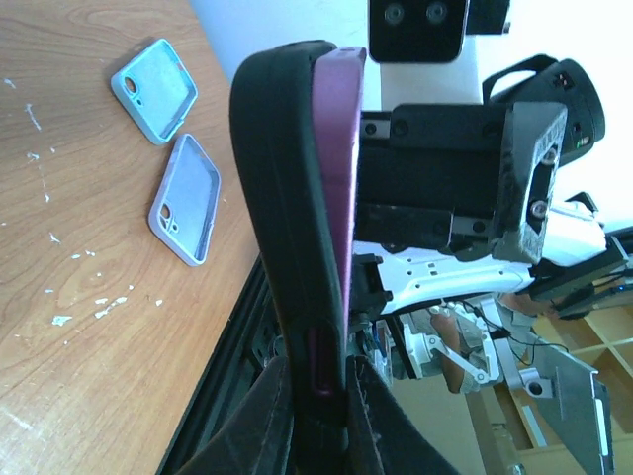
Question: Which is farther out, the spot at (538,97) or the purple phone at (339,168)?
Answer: spot at (538,97)

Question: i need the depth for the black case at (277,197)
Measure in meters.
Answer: 0.058

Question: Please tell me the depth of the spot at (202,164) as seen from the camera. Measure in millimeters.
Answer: 470

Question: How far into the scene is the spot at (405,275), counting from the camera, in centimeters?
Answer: 46.3

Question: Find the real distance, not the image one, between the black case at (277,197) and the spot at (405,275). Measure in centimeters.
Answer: 42.4

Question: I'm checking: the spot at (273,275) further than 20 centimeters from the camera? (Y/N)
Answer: N

